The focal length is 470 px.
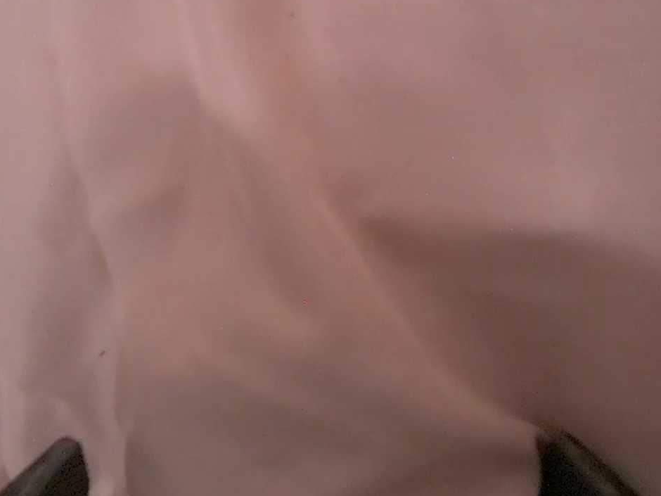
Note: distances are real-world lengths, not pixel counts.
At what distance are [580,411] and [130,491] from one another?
90mm

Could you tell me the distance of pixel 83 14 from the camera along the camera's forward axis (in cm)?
9.6

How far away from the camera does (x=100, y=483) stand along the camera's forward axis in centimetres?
10.5

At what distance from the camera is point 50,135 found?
0.099m

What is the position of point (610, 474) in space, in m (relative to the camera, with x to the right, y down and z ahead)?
(0.049, 0.036, 0.090)

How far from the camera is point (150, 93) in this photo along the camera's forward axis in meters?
0.094

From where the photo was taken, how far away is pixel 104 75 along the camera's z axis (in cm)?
9.5

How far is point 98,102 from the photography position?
3.78 inches

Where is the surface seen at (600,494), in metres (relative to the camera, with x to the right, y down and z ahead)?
(0.044, 0.037, 0.084)

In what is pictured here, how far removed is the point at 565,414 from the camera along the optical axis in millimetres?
96

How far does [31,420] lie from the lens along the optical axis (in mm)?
113

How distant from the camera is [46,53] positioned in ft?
0.323

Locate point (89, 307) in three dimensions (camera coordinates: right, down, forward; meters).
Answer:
(-0.055, 0.012, 0.107)

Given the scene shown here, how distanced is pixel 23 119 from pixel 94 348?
50mm
